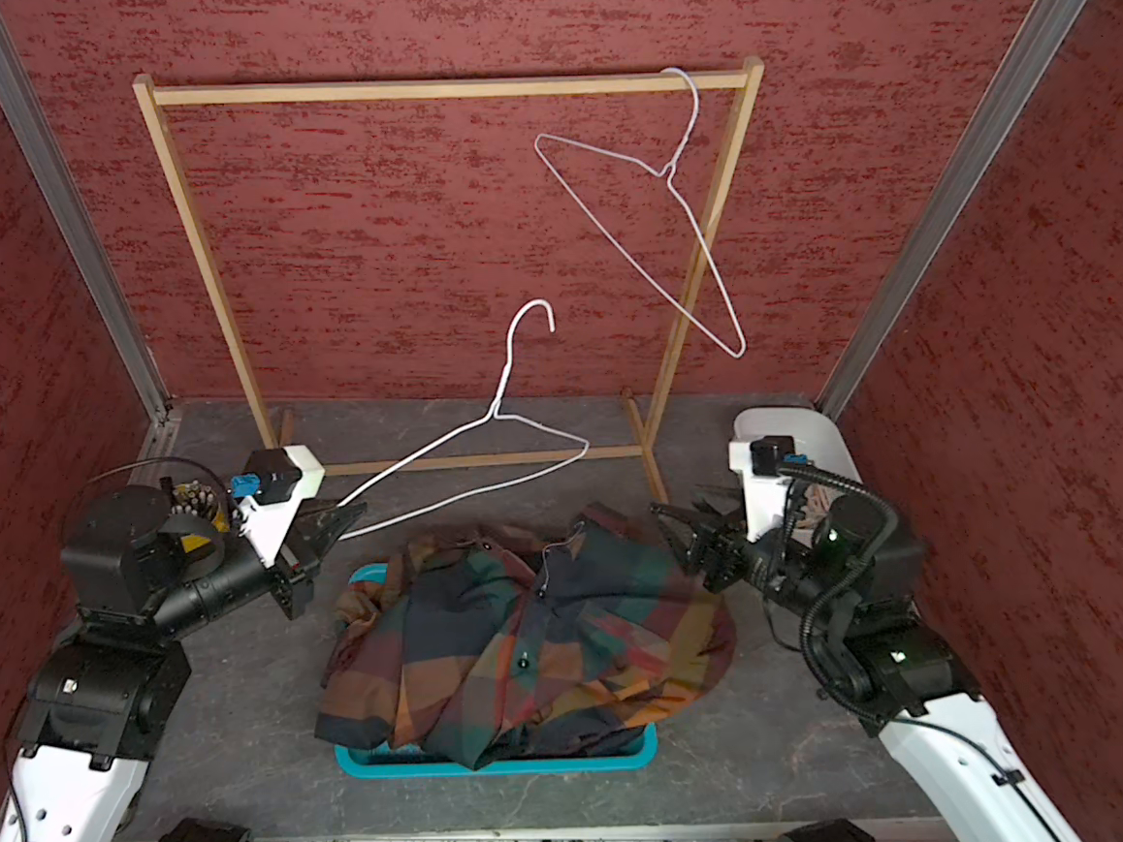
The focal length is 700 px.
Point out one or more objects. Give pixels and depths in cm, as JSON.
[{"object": "wooden clothes rack", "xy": [159, 91], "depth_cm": 67.3}]
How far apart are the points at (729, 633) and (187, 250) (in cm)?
75.7
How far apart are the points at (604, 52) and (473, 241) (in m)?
0.29
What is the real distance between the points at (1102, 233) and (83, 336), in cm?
127.5
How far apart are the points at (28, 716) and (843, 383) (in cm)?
123.0
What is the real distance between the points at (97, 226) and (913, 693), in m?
1.11
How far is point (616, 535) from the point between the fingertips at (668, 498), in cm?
9.2
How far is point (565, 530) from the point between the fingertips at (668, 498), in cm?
14.0
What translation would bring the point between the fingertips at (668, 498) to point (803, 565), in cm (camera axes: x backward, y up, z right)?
11.6, -5.3, 8.2
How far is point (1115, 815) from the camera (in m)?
0.72
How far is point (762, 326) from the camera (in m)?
1.13
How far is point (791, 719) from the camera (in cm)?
89.1
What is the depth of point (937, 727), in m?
0.49
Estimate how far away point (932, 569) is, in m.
1.01
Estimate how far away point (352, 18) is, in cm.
79.0
